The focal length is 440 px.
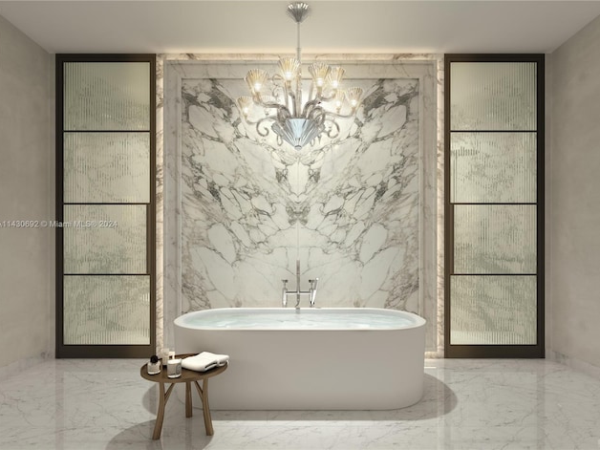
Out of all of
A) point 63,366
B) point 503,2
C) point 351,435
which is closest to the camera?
point 351,435

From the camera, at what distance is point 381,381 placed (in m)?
2.91

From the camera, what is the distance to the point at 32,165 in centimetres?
388

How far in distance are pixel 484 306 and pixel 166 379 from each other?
3009 mm

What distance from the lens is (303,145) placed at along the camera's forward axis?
377cm

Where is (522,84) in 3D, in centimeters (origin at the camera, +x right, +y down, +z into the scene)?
(209, -132, 412)

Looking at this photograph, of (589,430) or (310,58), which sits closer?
(589,430)

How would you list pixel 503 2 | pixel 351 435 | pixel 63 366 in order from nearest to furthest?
1. pixel 351 435
2. pixel 503 2
3. pixel 63 366

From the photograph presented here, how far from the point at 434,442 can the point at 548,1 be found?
3152 millimetres

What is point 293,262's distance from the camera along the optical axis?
13.7 feet

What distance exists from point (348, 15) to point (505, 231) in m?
2.41

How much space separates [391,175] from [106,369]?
310 centimetres

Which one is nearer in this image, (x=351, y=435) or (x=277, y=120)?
(x=351, y=435)

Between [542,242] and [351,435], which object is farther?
[542,242]

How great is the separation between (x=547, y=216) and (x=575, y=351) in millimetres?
1219

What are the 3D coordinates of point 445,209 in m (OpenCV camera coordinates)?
(1.37, -0.14, 4.12)

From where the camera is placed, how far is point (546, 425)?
265 cm

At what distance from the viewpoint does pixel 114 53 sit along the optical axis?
4148mm

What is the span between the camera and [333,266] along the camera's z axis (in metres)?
4.17

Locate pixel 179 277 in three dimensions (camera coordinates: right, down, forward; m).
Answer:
(-1.15, 0.50, 4.17)

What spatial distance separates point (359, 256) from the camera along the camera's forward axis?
4.17m

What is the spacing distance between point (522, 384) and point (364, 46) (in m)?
3.14

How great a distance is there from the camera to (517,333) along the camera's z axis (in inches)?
162
